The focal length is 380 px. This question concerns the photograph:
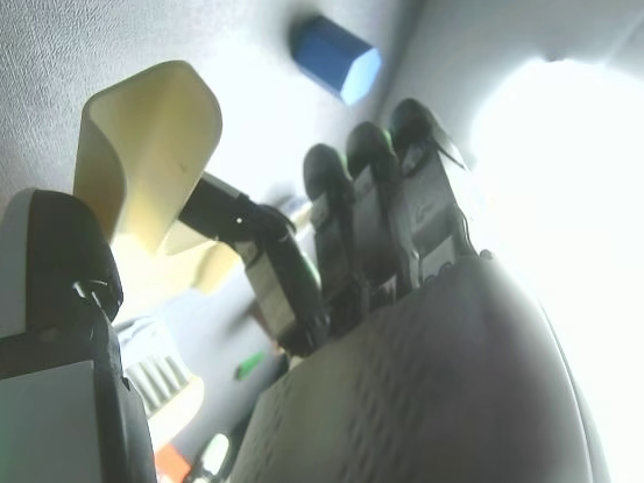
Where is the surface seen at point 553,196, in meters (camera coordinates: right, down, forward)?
(0.174, -0.034, 0.284)

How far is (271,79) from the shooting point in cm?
21.3

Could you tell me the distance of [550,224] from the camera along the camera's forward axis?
298mm

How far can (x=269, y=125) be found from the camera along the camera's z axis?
9.21 inches

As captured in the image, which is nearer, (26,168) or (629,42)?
(26,168)

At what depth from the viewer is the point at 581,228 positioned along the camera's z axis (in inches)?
11.09

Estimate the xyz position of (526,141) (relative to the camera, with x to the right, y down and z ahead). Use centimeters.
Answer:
(14.8, -7.2, 27.6)

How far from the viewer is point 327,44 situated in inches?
8.00

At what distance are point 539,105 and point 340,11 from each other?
0.14 metres

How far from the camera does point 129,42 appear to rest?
14.1cm

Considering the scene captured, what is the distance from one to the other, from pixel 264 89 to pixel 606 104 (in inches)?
8.00

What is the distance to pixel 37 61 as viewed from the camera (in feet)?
0.40

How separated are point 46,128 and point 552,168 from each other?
11.57 inches

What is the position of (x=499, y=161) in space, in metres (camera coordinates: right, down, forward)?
(0.138, -0.063, 0.299)

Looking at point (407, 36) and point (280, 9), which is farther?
point (407, 36)

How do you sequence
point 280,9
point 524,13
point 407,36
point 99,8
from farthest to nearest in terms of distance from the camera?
point 407,36 → point 524,13 → point 280,9 → point 99,8

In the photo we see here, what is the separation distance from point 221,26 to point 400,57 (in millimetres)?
191

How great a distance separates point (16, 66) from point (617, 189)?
31.7cm

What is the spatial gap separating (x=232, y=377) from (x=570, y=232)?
1.400 feet

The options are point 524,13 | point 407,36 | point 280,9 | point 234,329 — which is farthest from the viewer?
point 234,329

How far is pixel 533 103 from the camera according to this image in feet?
0.85

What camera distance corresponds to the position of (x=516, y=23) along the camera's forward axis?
0.812ft

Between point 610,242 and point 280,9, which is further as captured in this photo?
point 610,242
